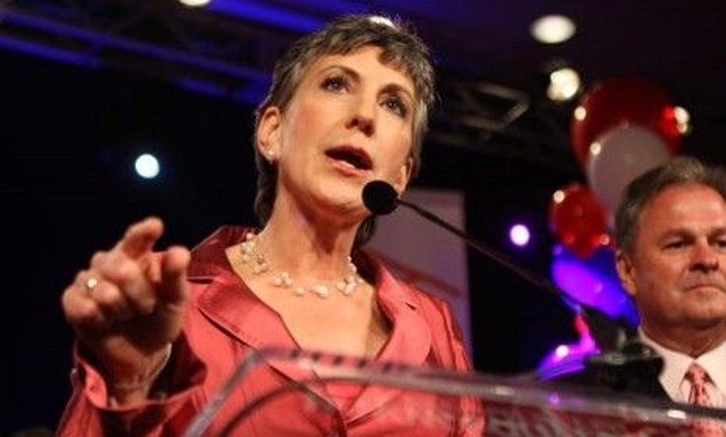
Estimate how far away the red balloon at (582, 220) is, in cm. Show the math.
Opposite edges: (580, 184), (580, 257)
Real size parallel to the image plane ≈ 27.0 cm
Size in the image = 257 − 184 = 73 px
Focal length ≈ 1190 px
Depth = focal length × real size / size in the image = 1190 × 27.0 / 73 = 440.1 cm
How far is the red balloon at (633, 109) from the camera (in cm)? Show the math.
Opposite edges: (571, 121), (678, 121)
Real size parallel to the image plane ≈ 34.9 cm
Size in the image = 678 − 571 = 107 px
Depth = focal length × real size / size in the image = 1190 × 34.9 / 107 = 388.1 cm
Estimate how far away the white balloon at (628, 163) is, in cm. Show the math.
Opposite edges: (595, 196), (658, 135)
Real size parallel to the image plane ≈ 26.9 cm
Size in the image = √((658 − 595)² + (196 − 135)²) = 88 px
Depth = focal length × real size / size in the image = 1190 × 26.9 / 88 = 363.8 cm
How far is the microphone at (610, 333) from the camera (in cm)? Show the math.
Opposite edges: (361, 199), (657, 375)
Real size parallel to the image plane ≈ 35.2 cm
Size in the image = √((657 − 361)² + (375 − 199)²) = 344 px
Depth = focal length × real size / size in the image = 1190 × 35.2 / 344 = 121.8 cm
